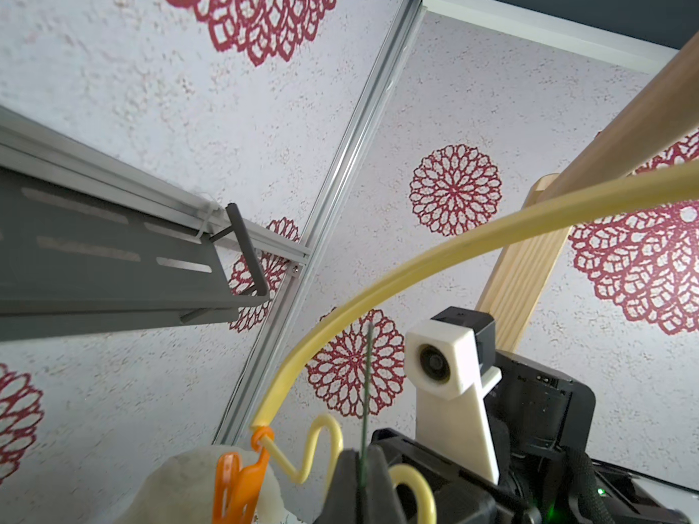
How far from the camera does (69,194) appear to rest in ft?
0.830

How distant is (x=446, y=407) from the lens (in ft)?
0.608

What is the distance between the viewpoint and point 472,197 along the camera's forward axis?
0.632m

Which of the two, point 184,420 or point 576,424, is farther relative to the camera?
point 184,420

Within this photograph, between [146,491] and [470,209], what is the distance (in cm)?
59.4

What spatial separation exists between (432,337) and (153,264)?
0.788ft

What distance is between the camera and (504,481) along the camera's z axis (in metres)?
0.186

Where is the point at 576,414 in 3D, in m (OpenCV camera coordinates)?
(0.156, 0.099, 0.220)

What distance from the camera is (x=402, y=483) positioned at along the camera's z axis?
0.516ft

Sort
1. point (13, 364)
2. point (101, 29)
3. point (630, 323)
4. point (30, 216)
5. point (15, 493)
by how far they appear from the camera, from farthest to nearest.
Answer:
point (630, 323) > point (15, 493) > point (13, 364) > point (101, 29) > point (30, 216)

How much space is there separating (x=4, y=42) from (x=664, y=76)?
352mm

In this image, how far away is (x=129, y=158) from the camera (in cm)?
31.5

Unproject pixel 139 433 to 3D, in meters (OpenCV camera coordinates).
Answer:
(-0.283, 0.219, 0.467)

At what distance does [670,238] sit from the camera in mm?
545

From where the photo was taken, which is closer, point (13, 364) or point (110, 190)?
point (110, 190)

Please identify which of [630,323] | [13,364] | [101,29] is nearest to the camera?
[101,29]

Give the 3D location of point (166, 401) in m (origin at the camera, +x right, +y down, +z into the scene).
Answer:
(-0.259, 0.188, 0.492)

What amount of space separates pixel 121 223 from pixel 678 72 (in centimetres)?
35.2

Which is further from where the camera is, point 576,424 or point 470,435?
point 576,424

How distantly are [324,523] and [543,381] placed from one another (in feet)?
0.688

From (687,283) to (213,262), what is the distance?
2.390 feet

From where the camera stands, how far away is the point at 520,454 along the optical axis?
8.83 inches

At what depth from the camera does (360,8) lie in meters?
0.550
